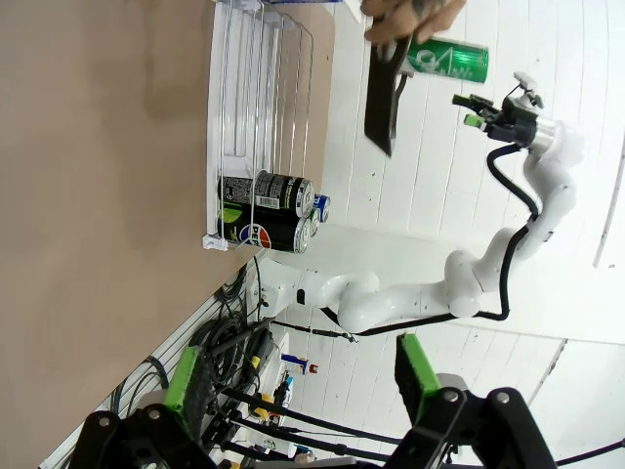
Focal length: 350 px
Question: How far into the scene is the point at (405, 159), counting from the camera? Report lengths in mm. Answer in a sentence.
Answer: In camera coordinates, the point at (405, 159) has a depth of 1974 mm.

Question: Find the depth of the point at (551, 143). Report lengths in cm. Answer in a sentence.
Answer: From the lens, the point at (551, 143) is about 60.3 cm away.

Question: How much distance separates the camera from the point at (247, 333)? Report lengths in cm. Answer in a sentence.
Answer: The camera sees the point at (247, 333) at a depth of 102.0 cm.

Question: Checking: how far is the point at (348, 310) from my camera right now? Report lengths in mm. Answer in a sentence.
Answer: The distance from the camera to the point at (348, 310) is 1025 mm.

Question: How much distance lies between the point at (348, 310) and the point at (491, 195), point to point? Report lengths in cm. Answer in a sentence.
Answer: A string stretched from the point at (348, 310) to the point at (491, 195) would measure 139.2 cm.

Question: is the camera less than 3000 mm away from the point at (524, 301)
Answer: Yes

